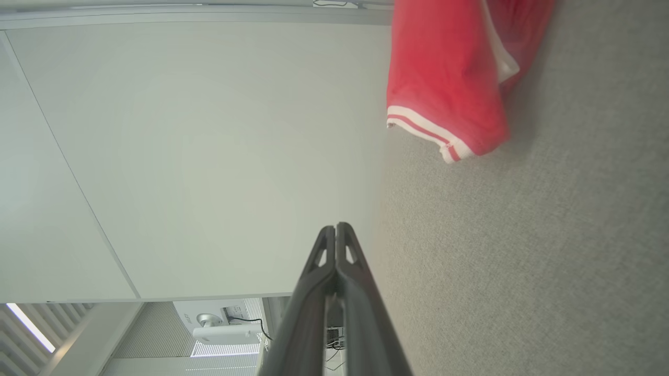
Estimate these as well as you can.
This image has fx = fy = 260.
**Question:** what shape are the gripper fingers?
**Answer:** long and tapered to a point

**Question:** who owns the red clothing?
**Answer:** can't tell from a photo

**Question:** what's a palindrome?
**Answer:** It's a word or phrase that reads the same forwards and backwards, like "level".

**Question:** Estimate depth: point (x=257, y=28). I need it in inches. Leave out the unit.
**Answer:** 24.8

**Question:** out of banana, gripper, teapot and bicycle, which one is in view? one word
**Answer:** gripper

